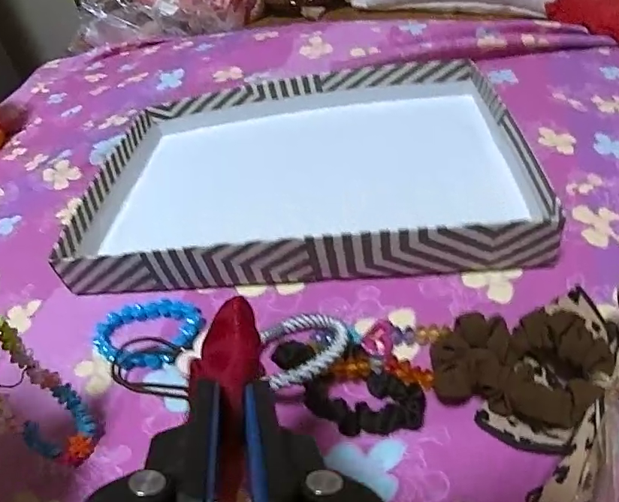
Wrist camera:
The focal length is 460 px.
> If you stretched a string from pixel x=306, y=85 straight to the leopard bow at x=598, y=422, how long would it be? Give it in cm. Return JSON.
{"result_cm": 36.5}
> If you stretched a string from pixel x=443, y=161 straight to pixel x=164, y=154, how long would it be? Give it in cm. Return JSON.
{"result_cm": 26.2}
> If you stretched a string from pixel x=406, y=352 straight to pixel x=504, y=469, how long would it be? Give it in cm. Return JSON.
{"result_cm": 8.0}
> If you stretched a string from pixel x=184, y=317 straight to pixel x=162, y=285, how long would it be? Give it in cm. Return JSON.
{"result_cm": 3.1}
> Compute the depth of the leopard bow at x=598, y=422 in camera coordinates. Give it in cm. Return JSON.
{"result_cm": 15.0}
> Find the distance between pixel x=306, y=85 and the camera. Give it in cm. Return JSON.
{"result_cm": 41.5}
